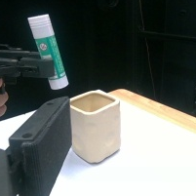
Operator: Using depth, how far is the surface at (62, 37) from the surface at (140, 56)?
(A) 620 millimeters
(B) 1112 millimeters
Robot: (A) 620 millimeters
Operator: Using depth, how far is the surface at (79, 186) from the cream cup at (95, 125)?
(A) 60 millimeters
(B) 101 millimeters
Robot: (B) 101 millimeters
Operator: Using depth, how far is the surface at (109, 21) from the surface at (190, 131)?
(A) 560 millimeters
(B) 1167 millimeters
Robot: (B) 1167 millimeters
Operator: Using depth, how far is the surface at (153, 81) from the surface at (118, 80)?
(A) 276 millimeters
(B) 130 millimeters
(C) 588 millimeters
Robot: (A) 276 millimeters
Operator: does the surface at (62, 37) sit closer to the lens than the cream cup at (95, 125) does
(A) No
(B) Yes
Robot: (A) No
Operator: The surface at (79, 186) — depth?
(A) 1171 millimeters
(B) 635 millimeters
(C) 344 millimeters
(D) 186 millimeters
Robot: (C) 344 millimeters
